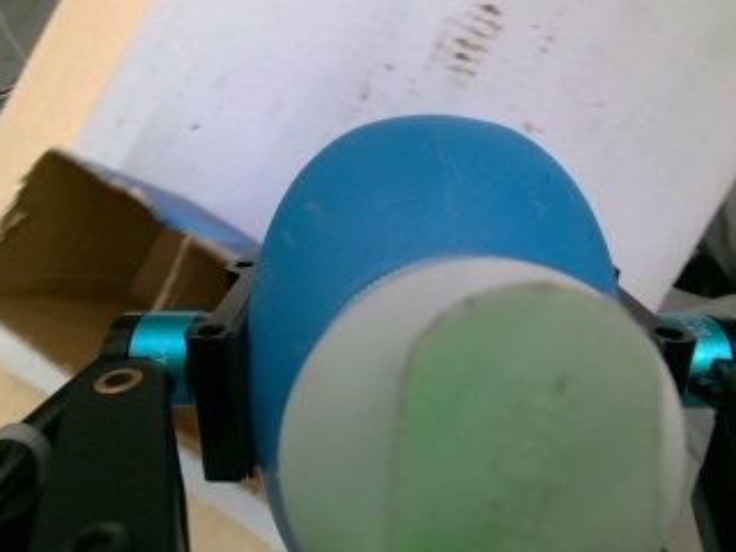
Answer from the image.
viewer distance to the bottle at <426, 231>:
7.5 centimetres
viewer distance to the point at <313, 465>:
6.0 centimetres
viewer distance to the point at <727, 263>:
57.3 centimetres
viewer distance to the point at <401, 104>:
41.7 centimetres
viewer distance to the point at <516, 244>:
7.5 centimetres
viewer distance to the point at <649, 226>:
39.9 centimetres
